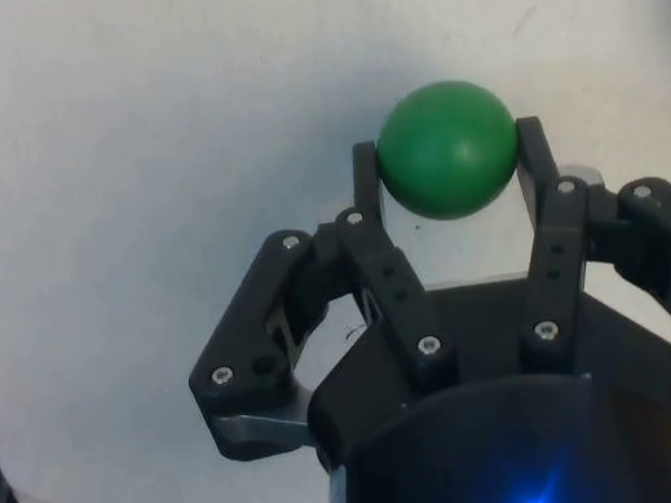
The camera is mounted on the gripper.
Need to know if pixel x=627, y=122 is further from the camera than pixel x=13, y=238.
A) No
B) Yes
Answer: A
Could you estimate how far pixel x=175, y=18 is from the camera?
A) 306 mm
B) 164 mm
Answer: A
depth from camera for pixel x=12, y=281
A) 563 mm
B) 395 mm
Answer: B
What's the range from the camera to pixel x=639, y=93?
A) 642 mm
B) 216 mm
C) 311 mm
D) 446 mm
Answer: C
What's the distance to pixel x=101, y=490 from the camera position?
A) 950 mm
B) 497 mm
Answer: B
